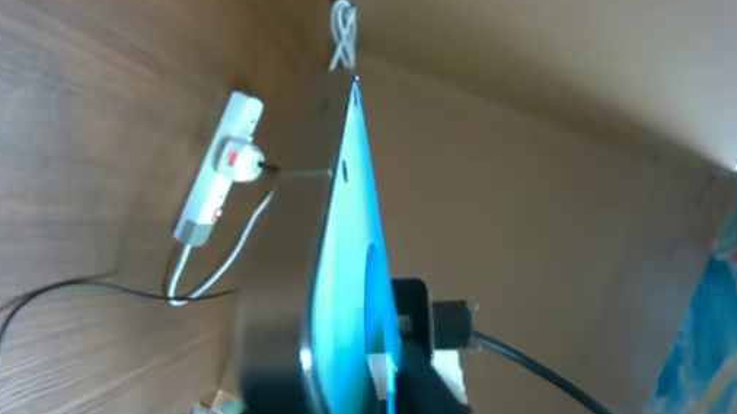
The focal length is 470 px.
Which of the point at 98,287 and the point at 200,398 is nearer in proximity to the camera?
the point at 98,287

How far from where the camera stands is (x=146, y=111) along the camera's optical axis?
0.45m

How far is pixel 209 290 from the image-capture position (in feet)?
2.52

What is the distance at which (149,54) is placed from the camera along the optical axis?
42.4 centimetres

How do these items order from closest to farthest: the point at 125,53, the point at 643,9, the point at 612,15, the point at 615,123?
the point at 125,53 < the point at 643,9 < the point at 612,15 < the point at 615,123

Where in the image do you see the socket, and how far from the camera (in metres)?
(220, 166), 0.574 metres

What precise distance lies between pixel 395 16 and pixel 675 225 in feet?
2.13

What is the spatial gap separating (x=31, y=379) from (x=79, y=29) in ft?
1.10

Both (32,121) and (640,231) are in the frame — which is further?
(640,231)

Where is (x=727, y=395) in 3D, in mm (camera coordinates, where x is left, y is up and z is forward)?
(-1771, -931, 2341)

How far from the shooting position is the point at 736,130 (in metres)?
0.66

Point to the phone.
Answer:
(351, 270)

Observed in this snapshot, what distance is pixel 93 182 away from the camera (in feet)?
1.38

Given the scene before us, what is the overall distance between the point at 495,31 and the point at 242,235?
1.685ft

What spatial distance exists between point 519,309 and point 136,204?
72.7cm

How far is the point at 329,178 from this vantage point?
0.259ft

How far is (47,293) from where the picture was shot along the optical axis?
0.42m

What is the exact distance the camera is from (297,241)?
0.225 feet

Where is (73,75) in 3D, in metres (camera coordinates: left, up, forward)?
(0.227, 0.102, 0.356)
